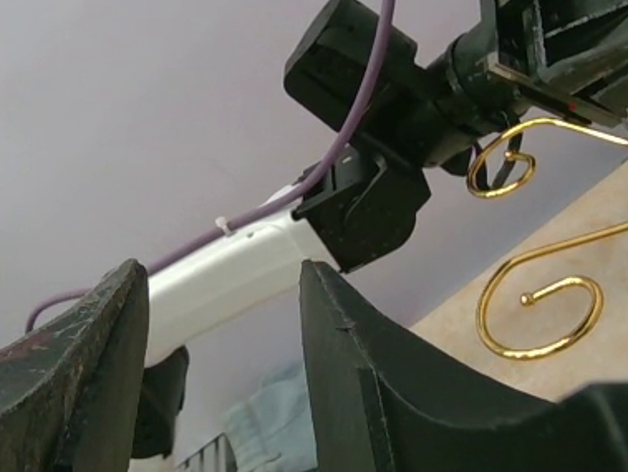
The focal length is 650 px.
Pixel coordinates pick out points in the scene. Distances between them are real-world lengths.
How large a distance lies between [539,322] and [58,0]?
66.0 cm

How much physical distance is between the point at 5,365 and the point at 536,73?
0.957 feet

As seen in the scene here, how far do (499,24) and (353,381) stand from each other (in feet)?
0.961

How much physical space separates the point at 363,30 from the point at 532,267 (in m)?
0.525

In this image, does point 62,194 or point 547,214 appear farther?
point 547,214

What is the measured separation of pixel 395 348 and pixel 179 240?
79.4 centimetres

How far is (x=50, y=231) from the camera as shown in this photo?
0.833m

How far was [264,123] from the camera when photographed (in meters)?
0.820

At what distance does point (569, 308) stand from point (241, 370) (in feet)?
1.504

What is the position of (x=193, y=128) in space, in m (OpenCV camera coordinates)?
(-0.154, -0.137, 0.808)

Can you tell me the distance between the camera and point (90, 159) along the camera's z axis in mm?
804

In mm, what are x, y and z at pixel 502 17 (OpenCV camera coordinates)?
(97, -113, 338)

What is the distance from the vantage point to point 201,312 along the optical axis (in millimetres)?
465

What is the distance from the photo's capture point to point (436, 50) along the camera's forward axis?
2.681ft

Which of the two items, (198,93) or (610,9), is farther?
(198,93)

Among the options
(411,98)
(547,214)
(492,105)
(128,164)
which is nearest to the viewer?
(492,105)

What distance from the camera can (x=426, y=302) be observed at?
37.57 inches

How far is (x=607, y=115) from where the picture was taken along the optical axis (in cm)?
33.6

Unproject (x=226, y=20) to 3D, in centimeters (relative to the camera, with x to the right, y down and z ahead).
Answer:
(-10.6, -26.1, 76.2)

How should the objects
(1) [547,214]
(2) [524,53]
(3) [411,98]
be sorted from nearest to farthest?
(2) [524,53], (3) [411,98], (1) [547,214]

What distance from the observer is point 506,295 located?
812 millimetres

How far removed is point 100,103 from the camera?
77.7 cm

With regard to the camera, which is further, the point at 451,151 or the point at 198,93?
the point at 198,93
